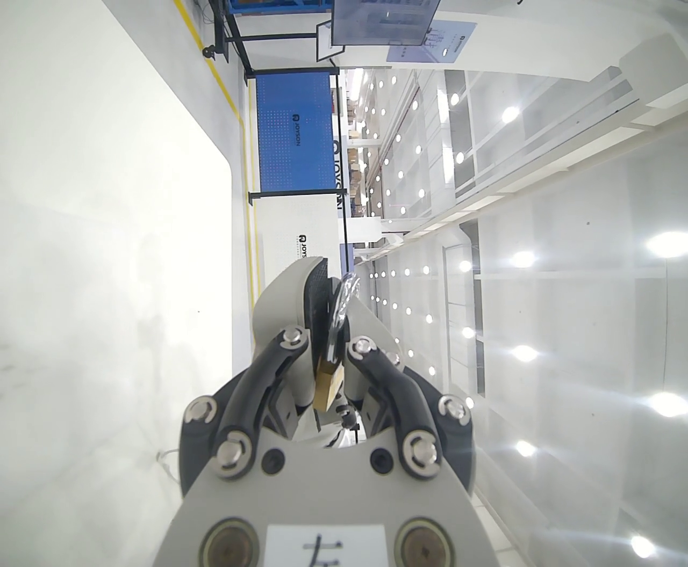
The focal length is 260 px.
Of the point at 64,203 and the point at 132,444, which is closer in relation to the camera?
the point at 64,203

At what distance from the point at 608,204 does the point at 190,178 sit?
27.982ft

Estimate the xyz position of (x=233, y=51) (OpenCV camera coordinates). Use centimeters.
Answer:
(-105.9, -244.3, 255.2)

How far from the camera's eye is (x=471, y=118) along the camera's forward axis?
844.8 cm

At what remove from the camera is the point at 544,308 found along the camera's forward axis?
6914mm

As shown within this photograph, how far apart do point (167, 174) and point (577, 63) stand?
15.915 ft

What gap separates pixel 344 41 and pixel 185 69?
4.435 ft

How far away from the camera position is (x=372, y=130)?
1041.7cm

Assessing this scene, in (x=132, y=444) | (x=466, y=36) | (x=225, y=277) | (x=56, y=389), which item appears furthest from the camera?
(x=466, y=36)

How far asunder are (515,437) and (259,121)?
10.281m

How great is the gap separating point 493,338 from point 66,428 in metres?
9.991

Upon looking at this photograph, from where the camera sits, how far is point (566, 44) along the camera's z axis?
8.293 feet

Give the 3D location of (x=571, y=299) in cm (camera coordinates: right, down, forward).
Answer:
(611.1, 39.7, 630.4)

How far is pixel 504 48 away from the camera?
2657 mm

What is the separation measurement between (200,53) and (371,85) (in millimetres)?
10570

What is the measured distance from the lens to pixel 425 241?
10.681 metres

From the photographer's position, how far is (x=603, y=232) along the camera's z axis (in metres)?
5.677

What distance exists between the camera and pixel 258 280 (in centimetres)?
316.5

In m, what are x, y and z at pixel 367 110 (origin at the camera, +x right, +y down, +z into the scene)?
(1.378, -7.086, 10.267)

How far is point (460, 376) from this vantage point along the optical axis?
9447 mm

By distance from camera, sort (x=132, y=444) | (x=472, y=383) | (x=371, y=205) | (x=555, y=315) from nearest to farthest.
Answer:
(x=132, y=444), (x=555, y=315), (x=472, y=383), (x=371, y=205)

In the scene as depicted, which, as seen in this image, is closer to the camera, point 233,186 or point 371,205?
point 233,186
